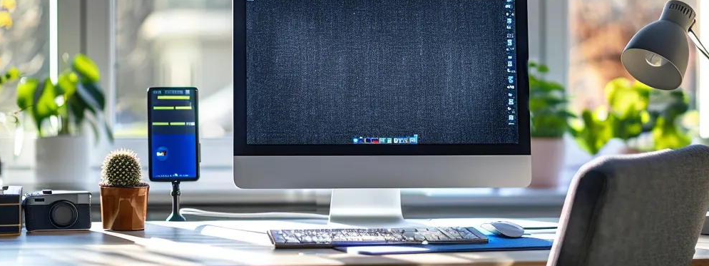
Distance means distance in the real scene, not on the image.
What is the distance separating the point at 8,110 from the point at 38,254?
4.03ft

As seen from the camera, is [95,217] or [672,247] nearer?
[672,247]

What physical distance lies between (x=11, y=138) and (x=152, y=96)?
863 millimetres

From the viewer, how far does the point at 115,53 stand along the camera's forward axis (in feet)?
8.80

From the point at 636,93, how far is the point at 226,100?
3.81 feet

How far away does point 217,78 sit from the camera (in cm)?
270

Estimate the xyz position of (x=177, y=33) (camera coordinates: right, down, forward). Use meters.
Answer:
(-0.49, -0.28, 2.69)

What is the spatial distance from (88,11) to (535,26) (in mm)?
1267

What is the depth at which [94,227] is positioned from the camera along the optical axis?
1893 millimetres

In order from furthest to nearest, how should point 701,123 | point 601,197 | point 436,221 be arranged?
point 701,123 → point 436,221 → point 601,197

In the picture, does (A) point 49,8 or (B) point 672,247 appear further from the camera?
(A) point 49,8

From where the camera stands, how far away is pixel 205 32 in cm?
269

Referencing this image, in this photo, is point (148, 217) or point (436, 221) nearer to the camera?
point (436, 221)

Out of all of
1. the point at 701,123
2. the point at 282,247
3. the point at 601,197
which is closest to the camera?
the point at 601,197

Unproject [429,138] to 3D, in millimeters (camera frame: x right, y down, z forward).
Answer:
(145, 11, 1833)

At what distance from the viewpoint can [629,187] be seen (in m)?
1.08

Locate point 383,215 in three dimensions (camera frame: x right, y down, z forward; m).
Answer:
(0.06, 0.16, 1.90)

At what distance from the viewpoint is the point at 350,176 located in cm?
183

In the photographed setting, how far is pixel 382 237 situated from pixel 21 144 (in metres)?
1.41

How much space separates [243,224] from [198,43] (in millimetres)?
900

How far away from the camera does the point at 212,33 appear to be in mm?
2697

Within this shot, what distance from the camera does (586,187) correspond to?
3.51ft

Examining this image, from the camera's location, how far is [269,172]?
1808 millimetres
